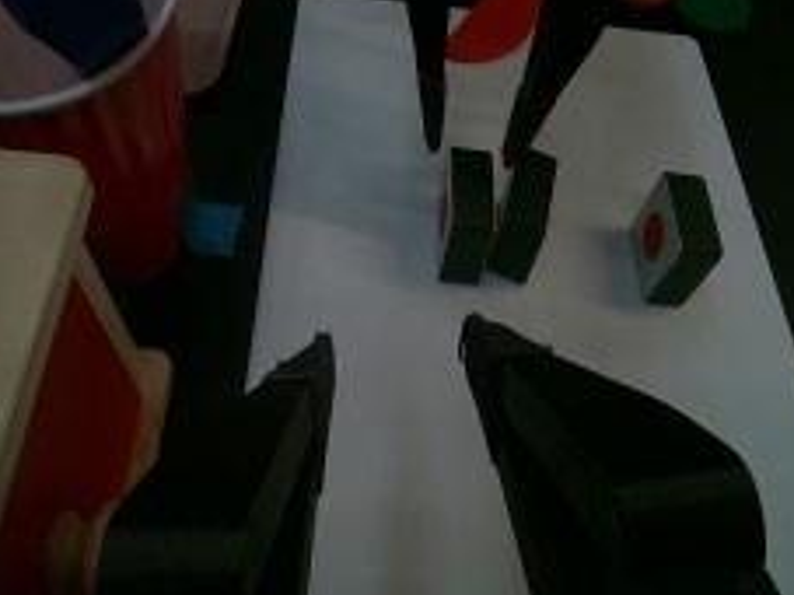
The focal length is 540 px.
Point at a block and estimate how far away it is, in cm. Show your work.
Pixel: (676, 239)
Edge pixels: (636, 245), (715, 230)
Size in pixels = sqrt((715 - 636)^2 + (245 - 230)^2) = 80 px
True size ≈ 3.5 cm
Distance = focal length * true size / size in pixels = 540 * 3.5 / 80 = 23.6 cm
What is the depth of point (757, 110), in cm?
32.2
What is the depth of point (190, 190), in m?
0.257
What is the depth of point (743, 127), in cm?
31.5
